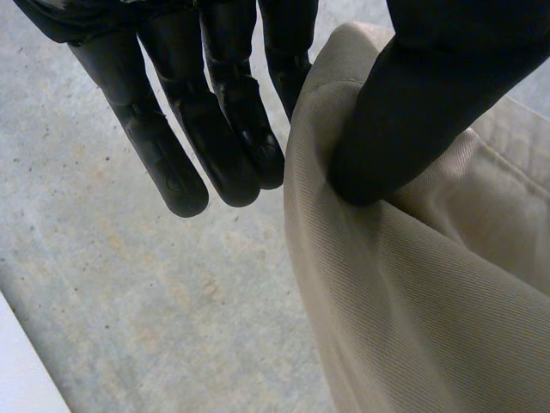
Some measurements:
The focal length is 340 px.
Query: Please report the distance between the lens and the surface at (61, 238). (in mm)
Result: 649 millimetres.
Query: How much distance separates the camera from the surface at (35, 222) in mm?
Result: 654 millimetres.
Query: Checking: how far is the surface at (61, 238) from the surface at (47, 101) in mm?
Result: 290 millimetres.
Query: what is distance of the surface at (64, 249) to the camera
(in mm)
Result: 646 millimetres.
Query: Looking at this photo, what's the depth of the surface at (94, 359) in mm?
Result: 614 millimetres.
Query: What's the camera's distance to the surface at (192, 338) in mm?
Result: 618 millimetres.
